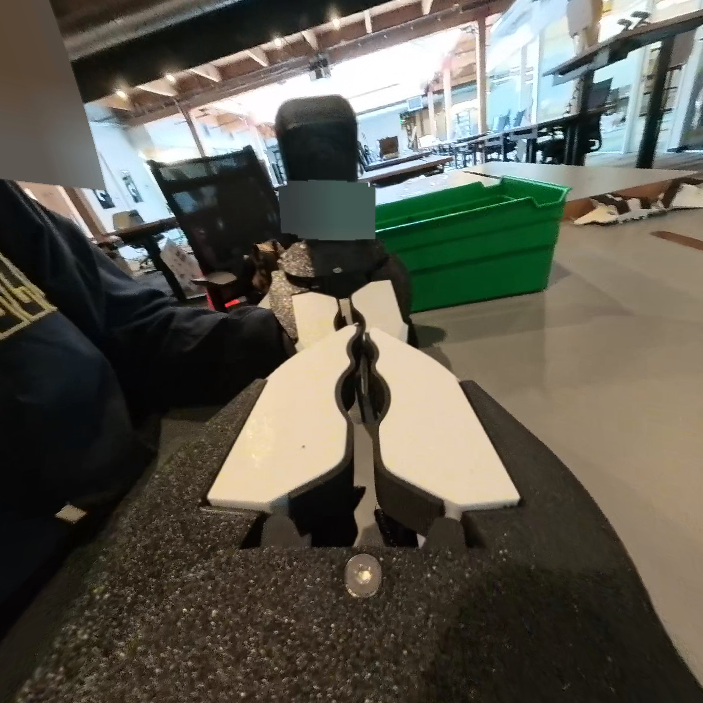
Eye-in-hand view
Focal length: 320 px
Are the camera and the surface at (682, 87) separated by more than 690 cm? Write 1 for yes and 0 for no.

0

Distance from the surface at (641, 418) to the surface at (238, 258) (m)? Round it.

Approximately 1.39 m.

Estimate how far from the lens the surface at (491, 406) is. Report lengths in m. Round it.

Approximately 0.08 m.

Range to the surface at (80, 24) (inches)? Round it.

Approximately 144 in.

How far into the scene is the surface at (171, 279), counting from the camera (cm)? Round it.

Approximately 309 cm.

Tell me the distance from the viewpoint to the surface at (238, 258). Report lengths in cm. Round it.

Approximately 135 cm.

